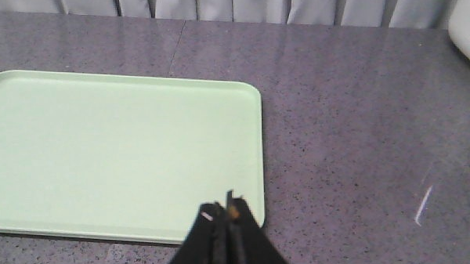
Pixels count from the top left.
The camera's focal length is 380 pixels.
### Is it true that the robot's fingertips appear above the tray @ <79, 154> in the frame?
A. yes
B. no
B

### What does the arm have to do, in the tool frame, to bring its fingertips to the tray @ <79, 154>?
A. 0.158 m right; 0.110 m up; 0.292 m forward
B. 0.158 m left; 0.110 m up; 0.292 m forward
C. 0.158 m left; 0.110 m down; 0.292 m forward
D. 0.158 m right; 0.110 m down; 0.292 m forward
C

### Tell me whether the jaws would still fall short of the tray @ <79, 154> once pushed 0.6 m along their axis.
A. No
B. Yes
A

